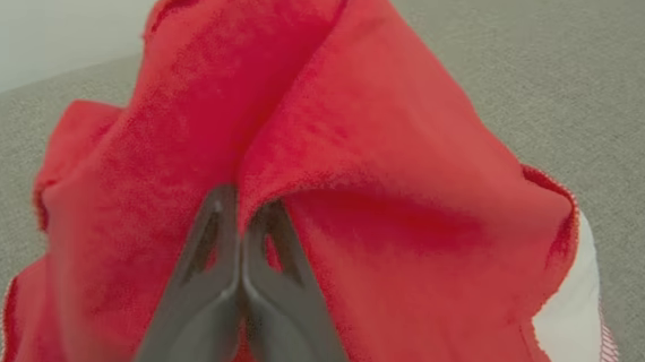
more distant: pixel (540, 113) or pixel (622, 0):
pixel (622, 0)
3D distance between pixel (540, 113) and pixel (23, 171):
0.234 metres
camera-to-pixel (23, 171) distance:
0.228 metres
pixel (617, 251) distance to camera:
0.213 metres
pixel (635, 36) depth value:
0.329 metres
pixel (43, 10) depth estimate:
0.420 metres
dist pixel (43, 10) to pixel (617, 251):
0.423 metres
